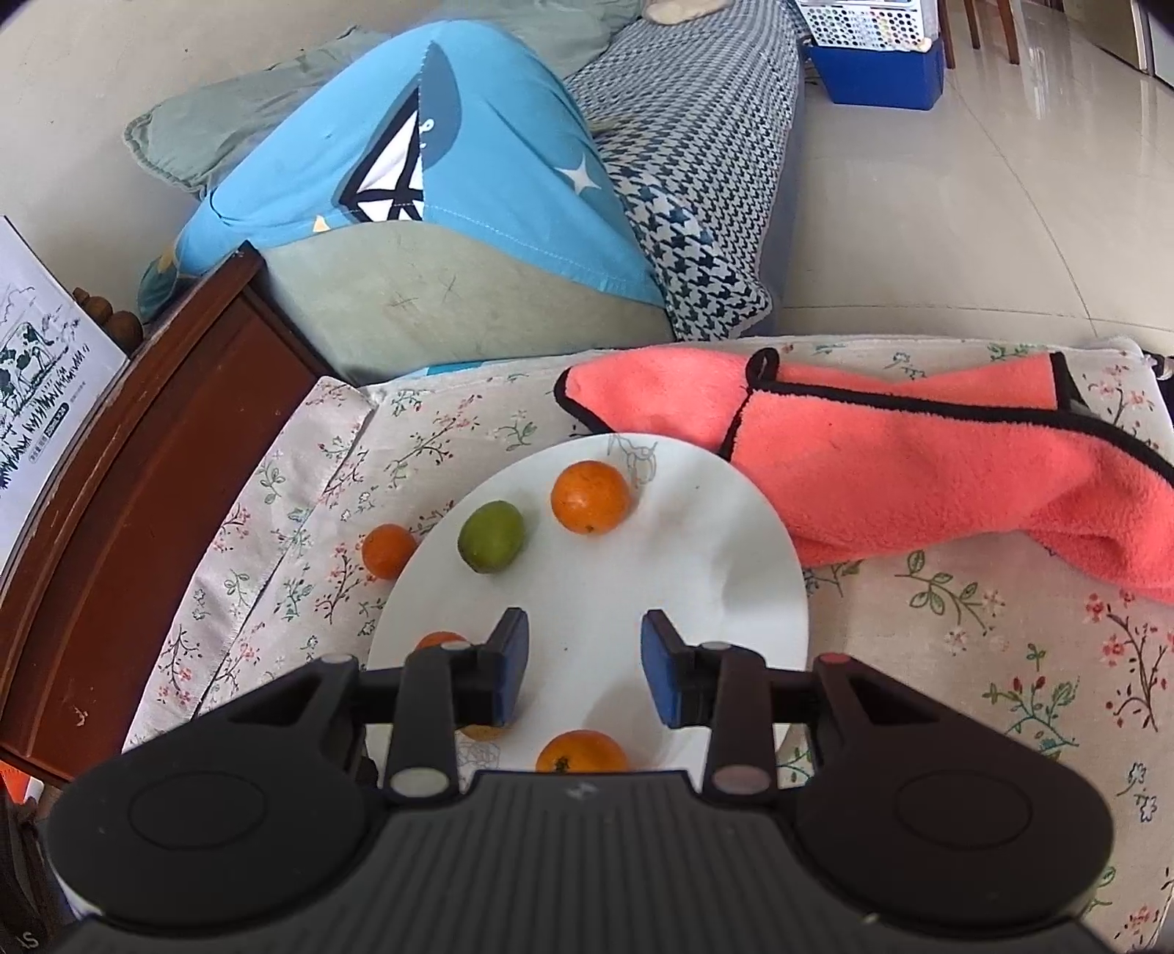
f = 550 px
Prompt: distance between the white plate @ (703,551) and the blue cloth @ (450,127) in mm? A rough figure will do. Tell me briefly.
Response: I'd say 252 mm.

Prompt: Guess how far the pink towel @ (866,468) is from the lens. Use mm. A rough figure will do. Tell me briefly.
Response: Maybe 180 mm.

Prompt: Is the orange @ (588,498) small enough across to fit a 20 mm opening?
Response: nope

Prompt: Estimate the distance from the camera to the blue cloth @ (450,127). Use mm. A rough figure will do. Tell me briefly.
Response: Its depth is about 241 mm.

